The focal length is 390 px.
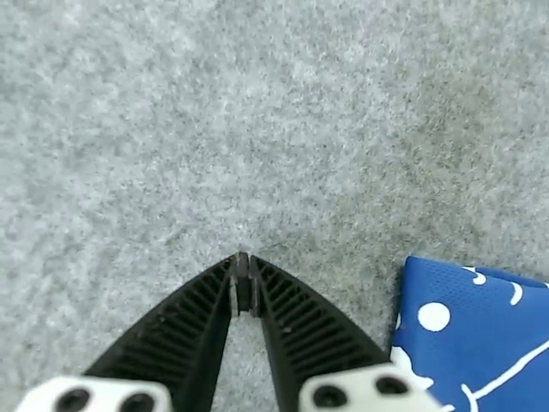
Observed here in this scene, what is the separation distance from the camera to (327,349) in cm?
8.6

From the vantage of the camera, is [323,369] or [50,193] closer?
[323,369]

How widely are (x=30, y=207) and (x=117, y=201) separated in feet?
0.090

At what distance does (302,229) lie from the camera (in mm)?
143

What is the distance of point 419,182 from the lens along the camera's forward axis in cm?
14.8

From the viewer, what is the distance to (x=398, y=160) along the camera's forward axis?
14.6 centimetres

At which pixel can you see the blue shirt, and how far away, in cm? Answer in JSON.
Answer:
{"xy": [472, 344], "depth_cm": 13.1}

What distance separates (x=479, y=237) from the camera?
0.504 feet

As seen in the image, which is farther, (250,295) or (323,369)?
(250,295)

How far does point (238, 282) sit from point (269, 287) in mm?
10

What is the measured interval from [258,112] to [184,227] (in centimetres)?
4.8

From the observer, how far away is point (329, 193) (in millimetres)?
143

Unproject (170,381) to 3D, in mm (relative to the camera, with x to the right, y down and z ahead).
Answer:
(-19, 36, 77)

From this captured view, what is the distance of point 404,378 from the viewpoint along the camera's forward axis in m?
0.076

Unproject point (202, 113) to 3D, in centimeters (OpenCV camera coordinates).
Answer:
(-2.2, -3.0, 13.4)

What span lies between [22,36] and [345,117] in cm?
11.0

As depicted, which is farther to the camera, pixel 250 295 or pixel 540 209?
pixel 540 209

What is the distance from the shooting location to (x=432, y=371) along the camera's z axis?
13.3cm
